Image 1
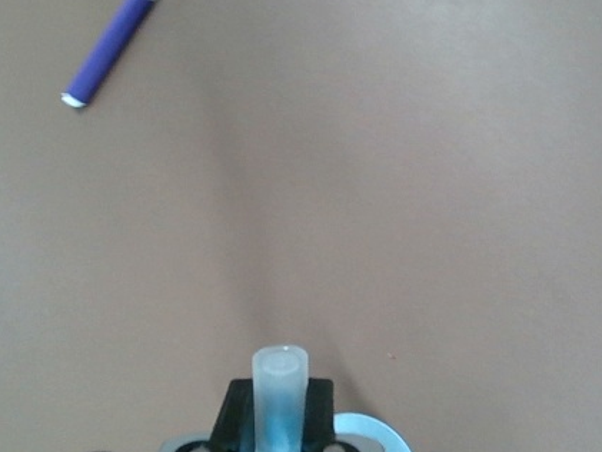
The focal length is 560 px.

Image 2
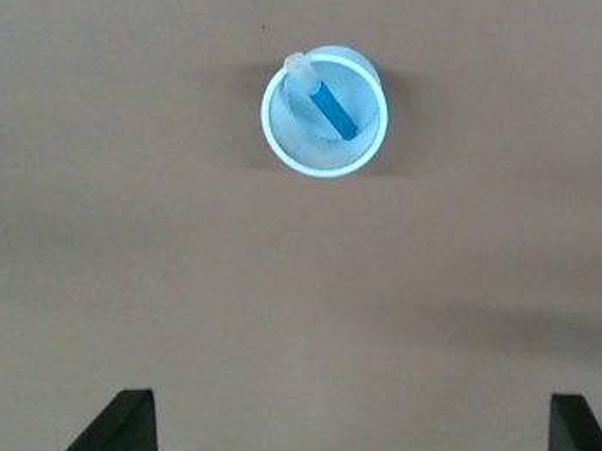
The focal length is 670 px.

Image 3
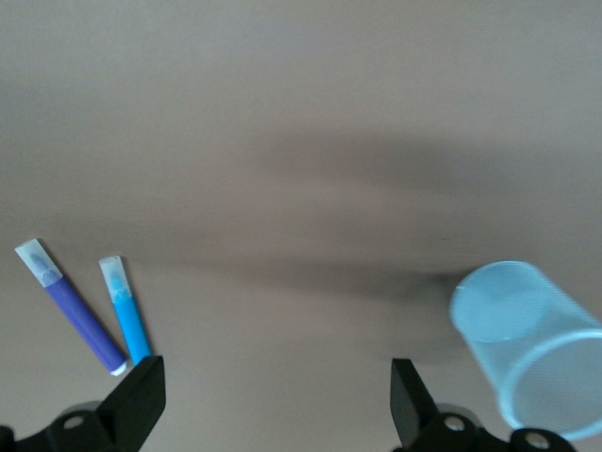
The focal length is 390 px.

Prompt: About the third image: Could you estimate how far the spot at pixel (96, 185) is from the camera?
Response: The z-distance from the camera to the spot at pixel (96, 185) is 28.4cm.

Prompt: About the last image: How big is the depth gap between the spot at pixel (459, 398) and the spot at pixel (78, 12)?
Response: From the viewpoint, the spot at pixel (459, 398) is farther than the spot at pixel (78, 12) by approximately 12.1cm.

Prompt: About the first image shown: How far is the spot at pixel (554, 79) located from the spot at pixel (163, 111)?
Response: Taking depth into account, the spot at pixel (554, 79) and the spot at pixel (163, 111) are 26.3cm apart.

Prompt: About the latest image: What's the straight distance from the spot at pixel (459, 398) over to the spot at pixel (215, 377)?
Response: From the spot at pixel (459, 398) to the spot at pixel (215, 377) it is 23.2cm.

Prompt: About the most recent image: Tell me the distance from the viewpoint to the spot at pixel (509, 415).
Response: The depth of the spot at pixel (509, 415) is 24.1cm.

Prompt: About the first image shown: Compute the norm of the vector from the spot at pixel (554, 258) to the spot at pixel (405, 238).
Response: The spot at pixel (554, 258) and the spot at pixel (405, 238) are 8.8cm apart.

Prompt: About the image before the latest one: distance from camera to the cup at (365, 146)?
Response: Looking through the camera, the cup at (365, 146) is about 50.1cm away.

